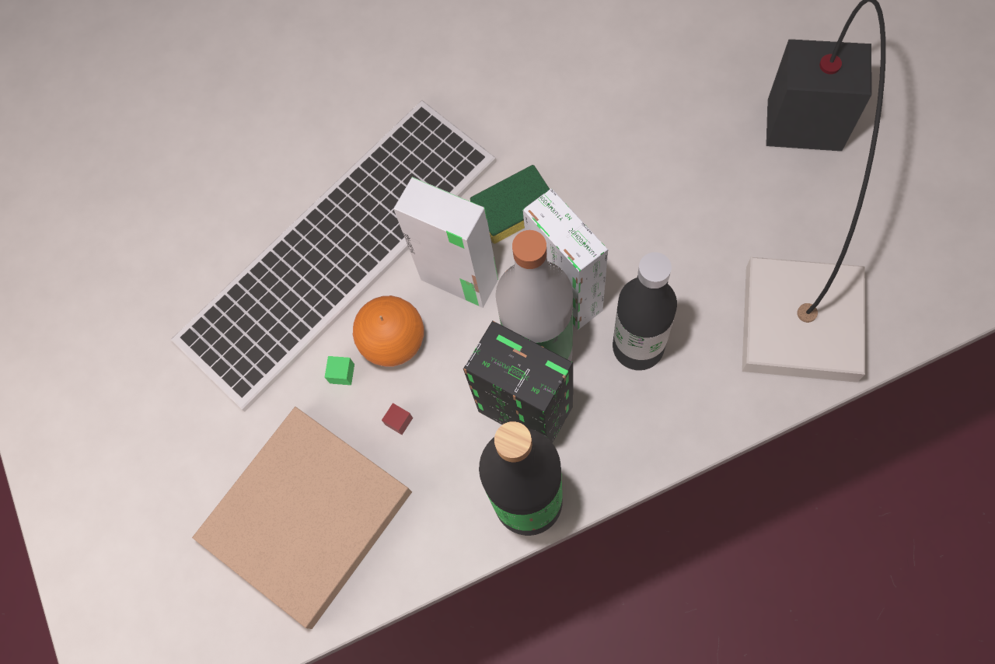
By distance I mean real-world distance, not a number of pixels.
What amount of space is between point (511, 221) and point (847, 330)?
1.321ft

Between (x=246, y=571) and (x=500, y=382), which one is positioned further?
(x=246, y=571)

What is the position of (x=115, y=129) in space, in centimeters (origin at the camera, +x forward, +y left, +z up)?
(125.3, 50.5, 26.7)

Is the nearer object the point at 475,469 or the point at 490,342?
the point at 490,342

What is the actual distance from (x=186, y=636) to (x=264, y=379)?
29.3cm

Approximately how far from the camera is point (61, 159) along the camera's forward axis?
1244 mm

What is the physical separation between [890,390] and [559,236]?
98.4 centimetres

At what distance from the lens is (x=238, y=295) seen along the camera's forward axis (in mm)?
1141

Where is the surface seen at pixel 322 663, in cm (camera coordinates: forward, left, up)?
(160.1, 29.6, -55.9)

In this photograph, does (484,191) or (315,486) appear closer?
(315,486)

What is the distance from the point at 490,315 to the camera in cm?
112.7

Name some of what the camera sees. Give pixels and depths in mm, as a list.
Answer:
- bottle [645,314]: 943 mm

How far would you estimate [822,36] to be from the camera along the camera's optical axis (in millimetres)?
1222

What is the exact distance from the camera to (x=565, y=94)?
122.1 centimetres

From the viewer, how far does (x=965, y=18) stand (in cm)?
121.6

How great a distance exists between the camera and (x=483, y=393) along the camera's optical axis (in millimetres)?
982

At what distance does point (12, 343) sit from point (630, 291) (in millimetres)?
758

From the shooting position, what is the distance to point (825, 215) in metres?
1.14
